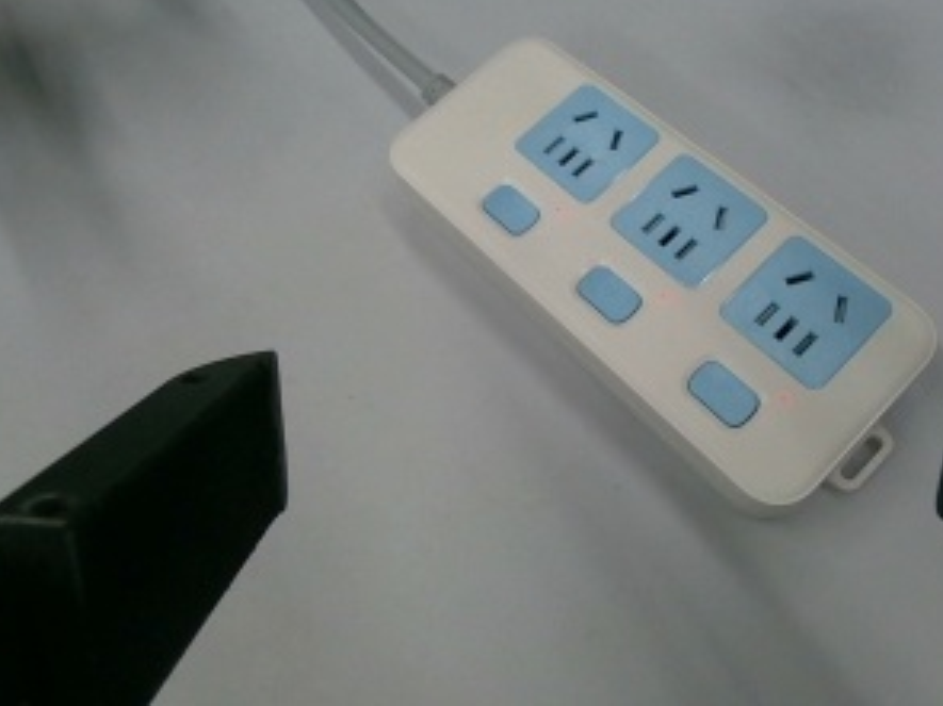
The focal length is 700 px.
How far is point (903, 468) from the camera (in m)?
0.197
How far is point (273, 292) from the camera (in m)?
0.248
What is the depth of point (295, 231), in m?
0.256
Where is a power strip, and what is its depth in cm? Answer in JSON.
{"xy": [759, 346], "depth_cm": 18.6}
